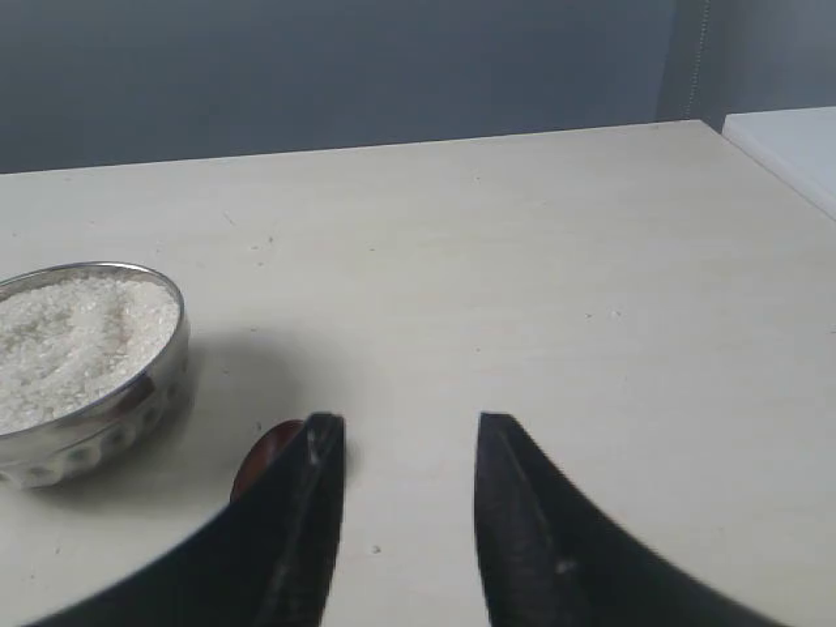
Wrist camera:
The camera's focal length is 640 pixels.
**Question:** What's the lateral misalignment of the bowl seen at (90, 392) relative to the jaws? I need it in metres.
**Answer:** Left by 0.151 m

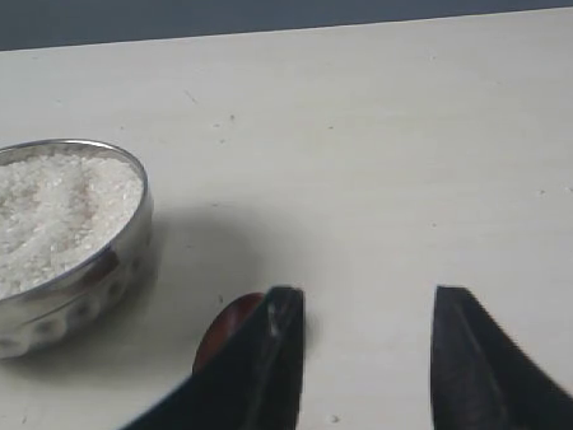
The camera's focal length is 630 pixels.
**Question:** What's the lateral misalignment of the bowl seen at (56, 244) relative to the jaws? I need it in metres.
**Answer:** Left by 0.158 m

